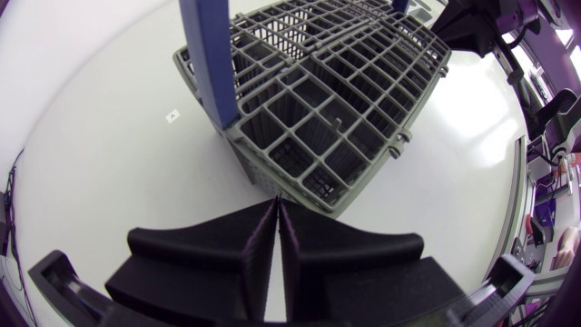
please estimate depth for the spot at column 370, row 196
Give it in centimetres. Number only. 20.5
Of the two, the spot at column 119, row 223 and the spot at column 340, row 7, which is closest to the camera? spot at column 340, row 7
What's the camera's distance to the spot at column 135, row 8 in centimetres? Number only. 32.6
Estimate depth: the spot at column 202, row 195. Give it in centimetres. Number only. 20.2
